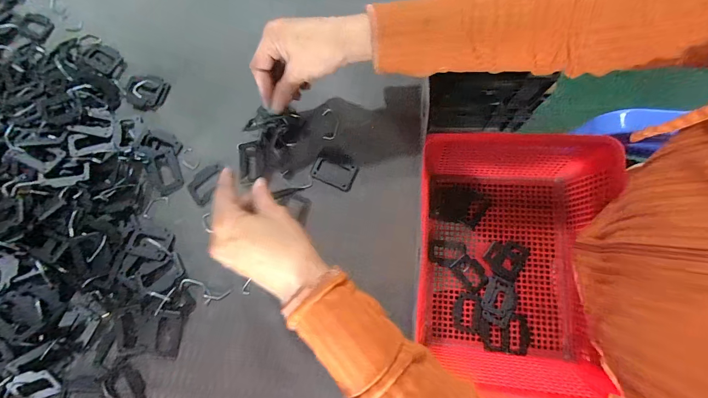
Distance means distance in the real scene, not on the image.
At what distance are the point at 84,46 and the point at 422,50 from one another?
47.7 cm

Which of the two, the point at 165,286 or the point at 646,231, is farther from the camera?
the point at 165,286

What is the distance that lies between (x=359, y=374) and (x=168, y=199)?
31.5 cm

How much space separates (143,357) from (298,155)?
0.948 ft

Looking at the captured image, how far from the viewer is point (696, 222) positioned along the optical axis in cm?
17.9

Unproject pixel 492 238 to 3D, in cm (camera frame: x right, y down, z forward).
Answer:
(20.6, 5.9, 46.2)

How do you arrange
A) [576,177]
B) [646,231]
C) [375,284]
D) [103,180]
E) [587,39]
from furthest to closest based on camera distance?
1. [576,177]
2. [103,180]
3. [375,284]
4. [587,39]
5. [646,231]

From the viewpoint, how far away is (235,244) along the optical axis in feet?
0.782

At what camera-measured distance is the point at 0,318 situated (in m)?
0.342

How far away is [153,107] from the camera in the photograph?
1.375ft

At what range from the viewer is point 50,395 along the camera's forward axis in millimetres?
359

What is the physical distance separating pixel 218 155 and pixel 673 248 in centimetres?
44.1

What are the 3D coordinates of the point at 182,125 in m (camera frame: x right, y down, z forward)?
(-0.229, -0.099, 0.417)

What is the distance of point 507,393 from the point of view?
33.3 centimetres

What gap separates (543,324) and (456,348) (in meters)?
0.124

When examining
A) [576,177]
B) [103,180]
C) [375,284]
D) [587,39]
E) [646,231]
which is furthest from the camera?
[576,177]

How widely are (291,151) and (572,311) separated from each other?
17.08 inches

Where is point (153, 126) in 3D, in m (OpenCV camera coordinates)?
(-0.262, -0.094, 0.408)

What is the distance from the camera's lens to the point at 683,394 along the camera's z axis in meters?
0.166

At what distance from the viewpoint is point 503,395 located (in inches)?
13.03

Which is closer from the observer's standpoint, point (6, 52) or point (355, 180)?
point (355, 180)

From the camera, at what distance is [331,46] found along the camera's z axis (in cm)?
28.7

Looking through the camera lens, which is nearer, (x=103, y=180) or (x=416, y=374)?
(x=416, y=374)
